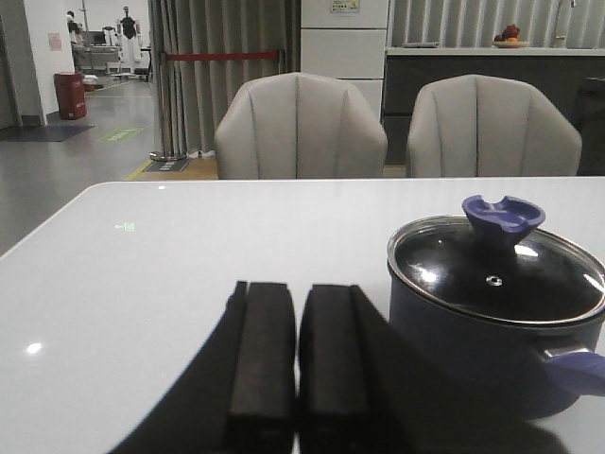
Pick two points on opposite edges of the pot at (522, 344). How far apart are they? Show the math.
True span ~ 15.1 cm
Edges: (496, 203), (496, 402)
Apparent span = 402 - 203 = 199 px
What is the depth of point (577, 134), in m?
1.268
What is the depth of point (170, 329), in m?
0.449
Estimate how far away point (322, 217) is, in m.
0.729
